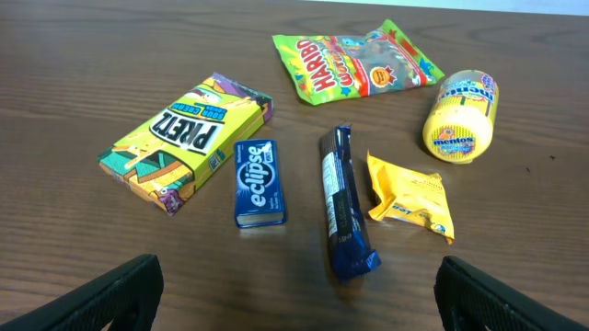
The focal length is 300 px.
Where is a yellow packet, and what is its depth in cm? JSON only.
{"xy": [409, 191], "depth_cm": 22.3}
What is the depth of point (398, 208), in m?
0.226
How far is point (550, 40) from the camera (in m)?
0.469
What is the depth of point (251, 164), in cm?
25.3
